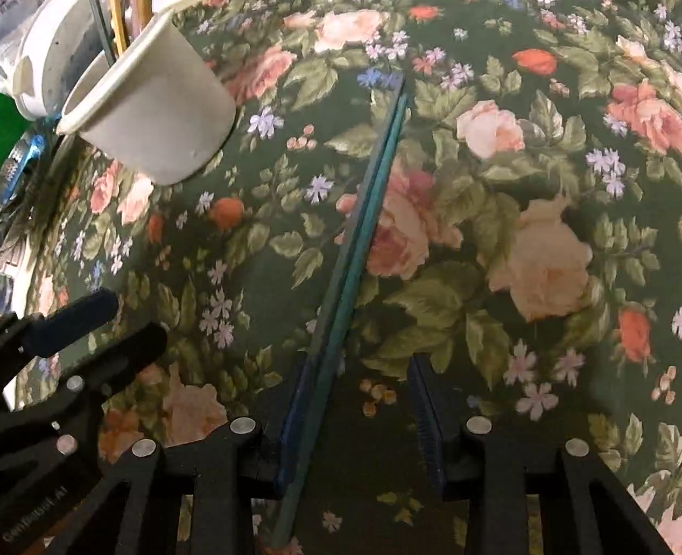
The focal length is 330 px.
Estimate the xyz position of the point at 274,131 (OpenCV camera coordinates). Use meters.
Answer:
(-0.040, -0.086, 0.181)

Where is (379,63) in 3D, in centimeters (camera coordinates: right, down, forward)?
(2.2, -13.1, 17.2)

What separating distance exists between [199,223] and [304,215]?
0.228 feet

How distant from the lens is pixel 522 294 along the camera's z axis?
0.115 m

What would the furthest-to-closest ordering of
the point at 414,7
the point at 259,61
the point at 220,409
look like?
1. the point at 259,61
2. the point at 414,7
3. the point at 220,409

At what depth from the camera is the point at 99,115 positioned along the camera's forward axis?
12.1cm

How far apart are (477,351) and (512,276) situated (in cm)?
3.2

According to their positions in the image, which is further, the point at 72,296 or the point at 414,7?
the point at 72,296

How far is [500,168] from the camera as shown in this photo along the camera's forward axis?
13.1cm

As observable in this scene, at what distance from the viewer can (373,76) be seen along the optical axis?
0.170 meters

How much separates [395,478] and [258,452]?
0.230 feet

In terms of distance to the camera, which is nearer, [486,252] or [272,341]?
[486,252]

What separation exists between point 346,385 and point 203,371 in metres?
0.076

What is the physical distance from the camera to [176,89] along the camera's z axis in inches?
5.72

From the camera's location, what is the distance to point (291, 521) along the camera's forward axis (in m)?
0.121

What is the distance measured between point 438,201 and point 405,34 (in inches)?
5.17

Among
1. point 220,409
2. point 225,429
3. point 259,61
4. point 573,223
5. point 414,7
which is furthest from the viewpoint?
point 259,61

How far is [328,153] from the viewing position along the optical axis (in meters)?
0.164

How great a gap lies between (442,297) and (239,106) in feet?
0.602

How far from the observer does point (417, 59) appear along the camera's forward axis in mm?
163

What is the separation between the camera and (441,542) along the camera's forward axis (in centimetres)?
10.0

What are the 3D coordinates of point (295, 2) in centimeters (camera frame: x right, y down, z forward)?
(-4.6, -25.3, 22.7)

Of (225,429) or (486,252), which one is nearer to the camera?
(225,429)
